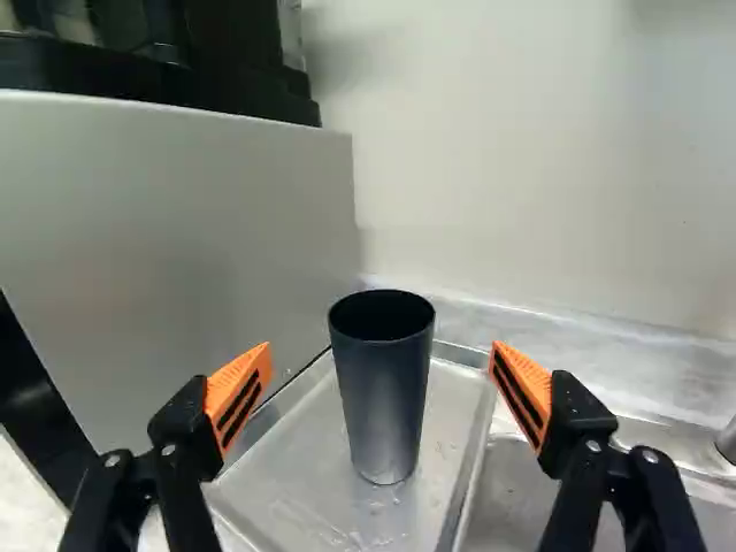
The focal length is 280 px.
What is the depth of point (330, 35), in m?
0.404
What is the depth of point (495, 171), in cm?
36.4
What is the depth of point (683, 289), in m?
0.313
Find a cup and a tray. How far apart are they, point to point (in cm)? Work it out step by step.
Cup: pixel (384, 401), depth ≈ 20.4 cm
Tray: pixel (289, 472), depth ≈ 27.4 cm
Gap across the image ≈ 13.8 cm
Depth gap = 27.4 - 20.4 = 7.0 cm
Distance = √(gap across the image² + depth gap²) = √(13.8² + 7.0²) = 15.5 cm
